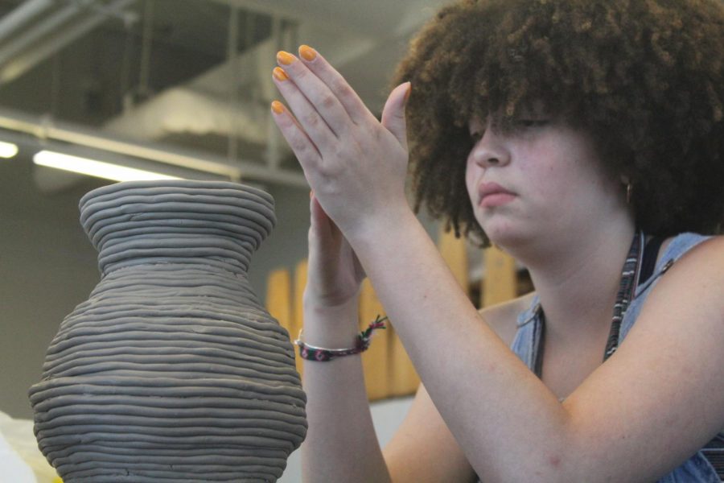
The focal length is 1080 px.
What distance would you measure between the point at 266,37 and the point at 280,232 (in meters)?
1.45

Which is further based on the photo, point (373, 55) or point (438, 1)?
point (373, 55)

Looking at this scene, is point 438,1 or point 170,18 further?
point 170,18

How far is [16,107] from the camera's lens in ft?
17.1

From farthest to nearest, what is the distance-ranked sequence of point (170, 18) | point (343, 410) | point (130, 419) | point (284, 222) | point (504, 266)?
point (170, 18) → point (284, 222) → point (504, 266) → point (343, 410) → point (130, 419)

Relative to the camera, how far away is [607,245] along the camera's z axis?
3.84 ft

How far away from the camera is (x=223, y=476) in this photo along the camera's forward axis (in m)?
0.71

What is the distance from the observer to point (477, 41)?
122cm

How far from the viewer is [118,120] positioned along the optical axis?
5570mm

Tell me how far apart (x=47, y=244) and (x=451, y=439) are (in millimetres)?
536

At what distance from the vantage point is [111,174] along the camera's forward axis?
4.70 m

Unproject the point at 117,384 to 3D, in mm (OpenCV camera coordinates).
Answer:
(-157, 91, 692)

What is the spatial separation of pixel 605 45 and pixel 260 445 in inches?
24.8

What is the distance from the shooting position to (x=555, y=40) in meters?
1.15

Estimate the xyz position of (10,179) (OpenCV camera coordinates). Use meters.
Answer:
(-0.44, -0.08, 1.35)

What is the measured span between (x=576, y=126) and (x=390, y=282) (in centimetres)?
39

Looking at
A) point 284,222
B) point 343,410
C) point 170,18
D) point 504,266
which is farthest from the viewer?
point 170,18

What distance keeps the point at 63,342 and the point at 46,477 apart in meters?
0.20

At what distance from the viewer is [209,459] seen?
706 millimetres

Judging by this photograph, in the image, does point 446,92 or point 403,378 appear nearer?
point 446,92

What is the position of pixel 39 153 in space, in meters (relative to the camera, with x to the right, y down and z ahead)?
(-1.30, -0.36, 4.38)

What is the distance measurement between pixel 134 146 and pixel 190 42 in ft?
4.10

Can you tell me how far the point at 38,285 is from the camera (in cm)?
105
